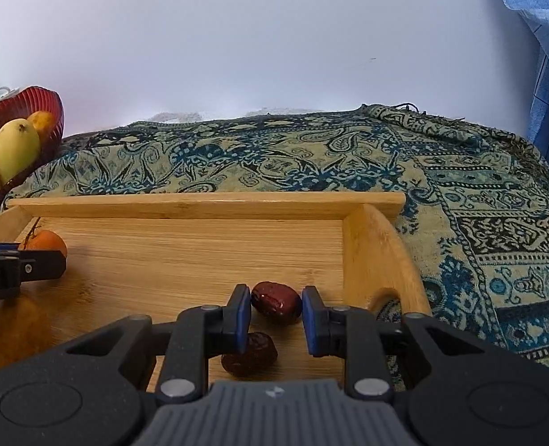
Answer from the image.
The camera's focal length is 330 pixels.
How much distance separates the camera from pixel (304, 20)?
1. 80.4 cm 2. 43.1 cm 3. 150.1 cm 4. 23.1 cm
2

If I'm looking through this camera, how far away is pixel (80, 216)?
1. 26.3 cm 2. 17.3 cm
1

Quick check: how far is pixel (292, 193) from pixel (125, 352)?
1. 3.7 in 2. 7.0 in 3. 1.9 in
2

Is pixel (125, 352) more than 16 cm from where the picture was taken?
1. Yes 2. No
2

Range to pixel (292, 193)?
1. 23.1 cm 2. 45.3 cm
1

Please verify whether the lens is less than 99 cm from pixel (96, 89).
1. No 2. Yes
2

